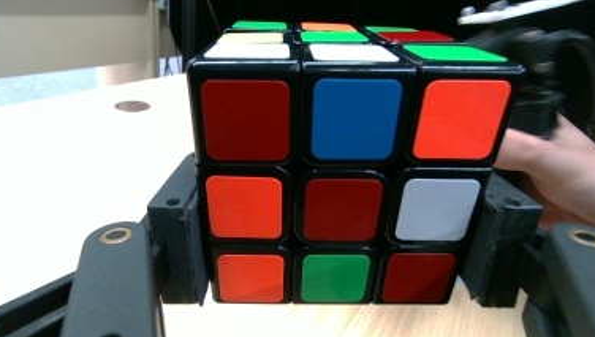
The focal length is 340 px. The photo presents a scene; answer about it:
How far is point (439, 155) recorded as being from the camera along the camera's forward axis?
0.243 ft

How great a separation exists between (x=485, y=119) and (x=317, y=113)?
1.36 inches

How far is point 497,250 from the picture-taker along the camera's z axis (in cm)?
7.7

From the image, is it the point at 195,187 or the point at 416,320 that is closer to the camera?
the point at 195,187

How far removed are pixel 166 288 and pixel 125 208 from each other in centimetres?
24.3

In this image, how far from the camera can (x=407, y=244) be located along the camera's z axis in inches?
3.31

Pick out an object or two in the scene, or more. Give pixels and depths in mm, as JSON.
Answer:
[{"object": "scrambled puzzle cube", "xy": [350, 157], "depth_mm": 74}]

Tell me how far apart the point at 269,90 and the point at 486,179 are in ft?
0.17

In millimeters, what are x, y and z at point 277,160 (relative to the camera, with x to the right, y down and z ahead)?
(-4, -2, 74)

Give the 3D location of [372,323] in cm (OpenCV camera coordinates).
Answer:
(5.1, 10.5, 23.4)

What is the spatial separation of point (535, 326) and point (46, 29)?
1.77 metres

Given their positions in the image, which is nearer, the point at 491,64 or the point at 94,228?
the point at 491,64

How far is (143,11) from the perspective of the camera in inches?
66.64

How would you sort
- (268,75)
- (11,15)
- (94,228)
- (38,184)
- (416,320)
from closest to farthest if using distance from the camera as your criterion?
(268,75) < (416,320) < (94,228) < (38,184) < (11,15)

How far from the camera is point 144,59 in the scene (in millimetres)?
1813

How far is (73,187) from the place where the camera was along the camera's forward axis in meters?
0.30

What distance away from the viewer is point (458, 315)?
0.25 m

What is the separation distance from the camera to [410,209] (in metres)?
0.08
